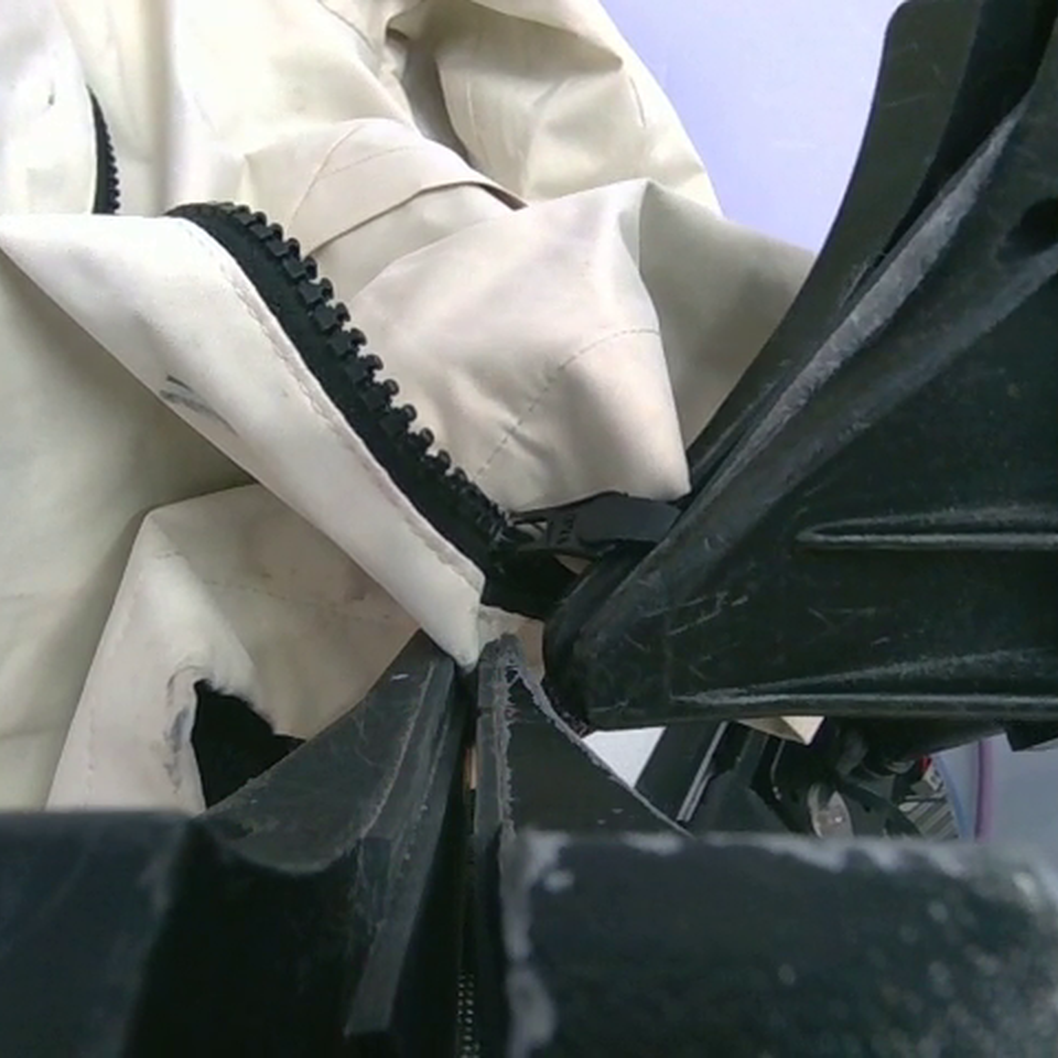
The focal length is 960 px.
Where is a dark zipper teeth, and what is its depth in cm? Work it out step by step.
Position in the image: (472, 523)
Endpoints: (213, 202), (545, 609)
Apparent size = √((545 - 213)² + (609 - 202)²) = 525 px
Real size ≈ 7.0 cm
Distance = focal length × real size / apparent size = 960 × 7.0 / 525 = 12.8 cm
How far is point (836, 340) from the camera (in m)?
0.125
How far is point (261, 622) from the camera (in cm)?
15.2
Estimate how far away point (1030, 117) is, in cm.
11.3
